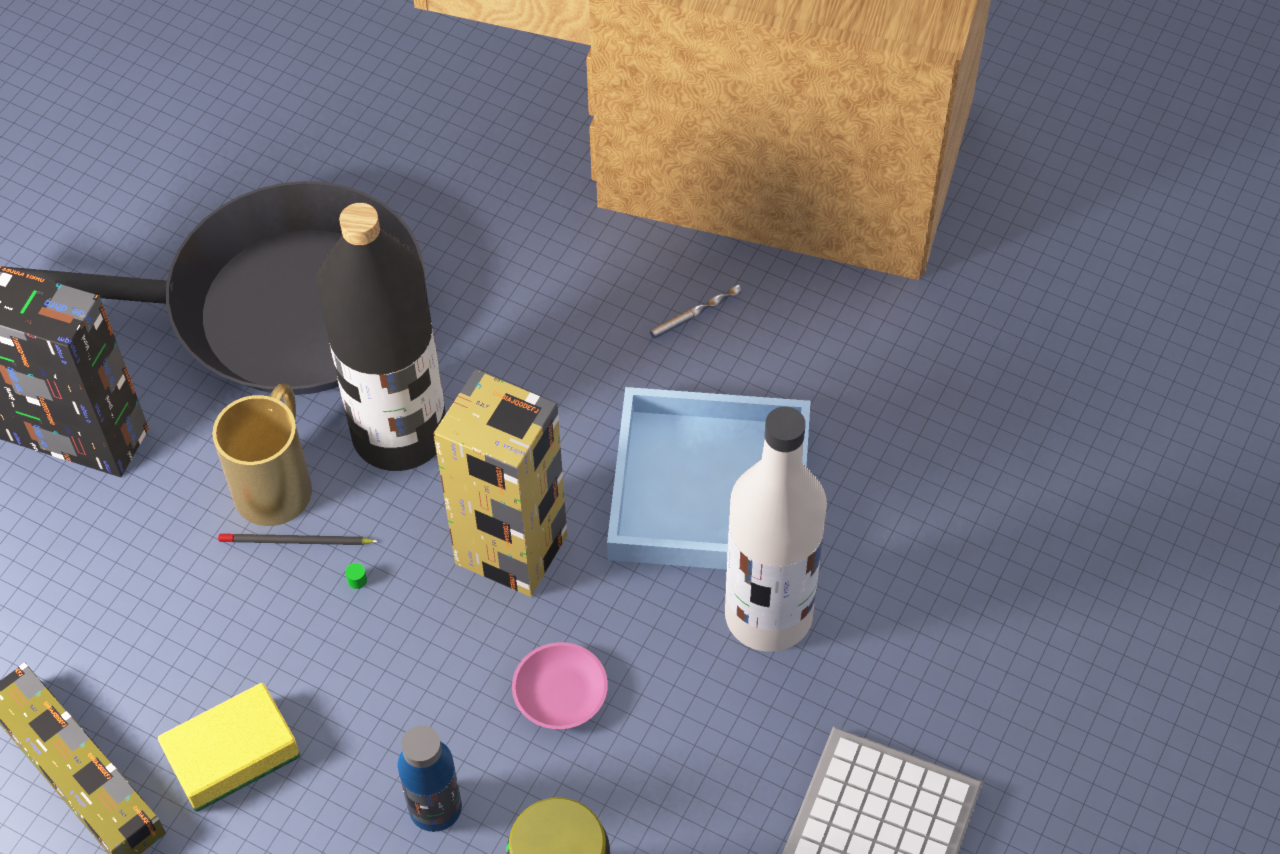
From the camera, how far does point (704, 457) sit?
194.2 cm

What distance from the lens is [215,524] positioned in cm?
191.2

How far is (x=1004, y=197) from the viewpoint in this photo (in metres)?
2.103

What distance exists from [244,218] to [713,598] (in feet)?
1.953

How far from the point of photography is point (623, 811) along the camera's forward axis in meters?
1.763

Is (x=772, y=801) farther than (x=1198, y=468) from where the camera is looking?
No

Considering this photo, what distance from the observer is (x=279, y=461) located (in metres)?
1.835

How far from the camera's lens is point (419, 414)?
1880 mm

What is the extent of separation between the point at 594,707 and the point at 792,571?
213 millimetres

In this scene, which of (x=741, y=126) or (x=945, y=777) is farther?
(x=741, y=126)

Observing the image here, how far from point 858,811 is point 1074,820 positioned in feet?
0.581

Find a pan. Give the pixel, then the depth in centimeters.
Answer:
(253, 284), 205.0 centimeters

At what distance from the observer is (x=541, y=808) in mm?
1638

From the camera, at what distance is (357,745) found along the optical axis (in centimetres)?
179.6

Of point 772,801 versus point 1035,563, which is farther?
point 1035,563

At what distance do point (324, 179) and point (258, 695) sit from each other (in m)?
0.576

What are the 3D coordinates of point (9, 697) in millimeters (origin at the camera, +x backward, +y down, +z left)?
(-1780, 223, 520)

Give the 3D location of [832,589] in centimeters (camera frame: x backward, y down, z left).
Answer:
(-187.2, 14.1, -16.7)

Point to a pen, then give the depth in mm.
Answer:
(294,539), 1895 mm
